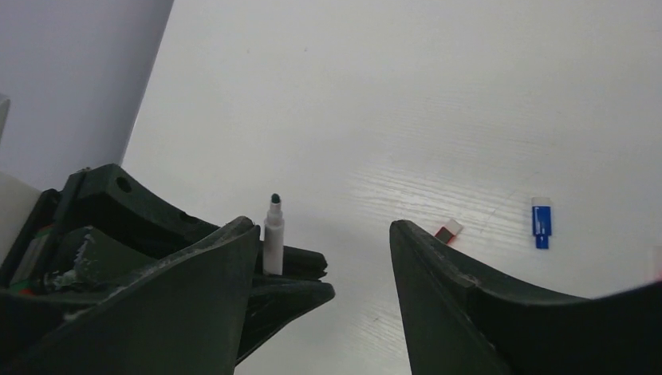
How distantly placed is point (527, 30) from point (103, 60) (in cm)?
59.1

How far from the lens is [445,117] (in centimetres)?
32.4

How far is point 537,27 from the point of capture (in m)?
0.301

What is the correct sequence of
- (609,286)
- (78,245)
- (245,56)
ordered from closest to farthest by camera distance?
1. (78,245)
2. (609,286)
3. (245,56)

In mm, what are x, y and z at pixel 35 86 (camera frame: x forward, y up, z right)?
(473, 142, -415)

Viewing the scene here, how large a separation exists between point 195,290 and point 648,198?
0.312 meters

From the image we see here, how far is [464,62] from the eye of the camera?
1.064ft

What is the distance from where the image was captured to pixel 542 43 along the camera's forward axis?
0.297 m

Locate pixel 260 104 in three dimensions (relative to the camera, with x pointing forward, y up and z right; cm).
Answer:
(42.8, 10.3, -8.8)

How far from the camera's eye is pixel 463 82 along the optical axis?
322mm

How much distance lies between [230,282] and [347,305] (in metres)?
0.245

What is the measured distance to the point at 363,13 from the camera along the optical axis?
384 millimetres

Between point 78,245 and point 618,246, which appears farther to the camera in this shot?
point 618,246

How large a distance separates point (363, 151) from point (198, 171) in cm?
23.3

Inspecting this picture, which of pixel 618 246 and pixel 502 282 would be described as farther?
pixel 618 246

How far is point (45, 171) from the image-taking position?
504 mm

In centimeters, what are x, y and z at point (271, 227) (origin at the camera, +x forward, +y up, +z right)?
(14.7, -1.7, -2.5)

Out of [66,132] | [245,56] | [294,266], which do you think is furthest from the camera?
[66,132]

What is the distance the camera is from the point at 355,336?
0.327 metres

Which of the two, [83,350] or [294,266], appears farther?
[294,266]

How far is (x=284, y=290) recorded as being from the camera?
162mm

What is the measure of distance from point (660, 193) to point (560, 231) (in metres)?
0.068

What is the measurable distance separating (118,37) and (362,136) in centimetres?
46.7
